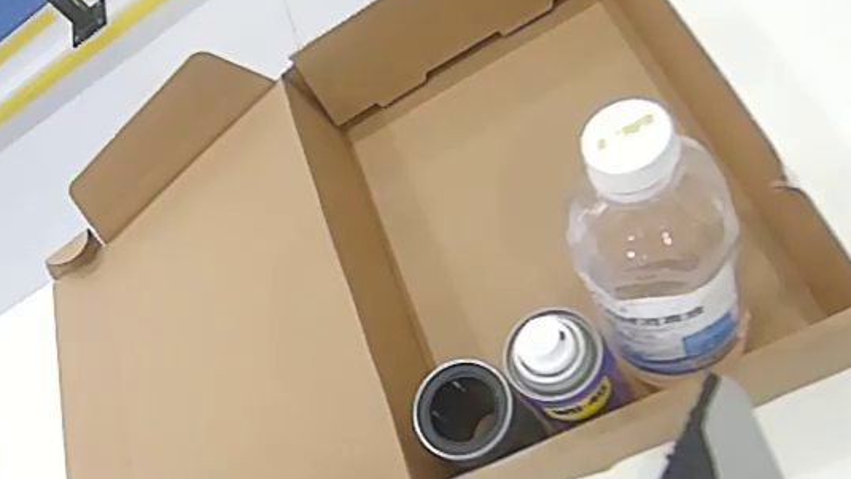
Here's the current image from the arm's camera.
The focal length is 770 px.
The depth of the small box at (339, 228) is 46.6 cm.
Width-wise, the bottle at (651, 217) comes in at 6.2 cm.
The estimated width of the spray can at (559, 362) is 4.2 cm.
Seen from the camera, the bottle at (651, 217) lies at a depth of 26.9 cm.
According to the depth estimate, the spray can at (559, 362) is 32.2 cm from the camera.
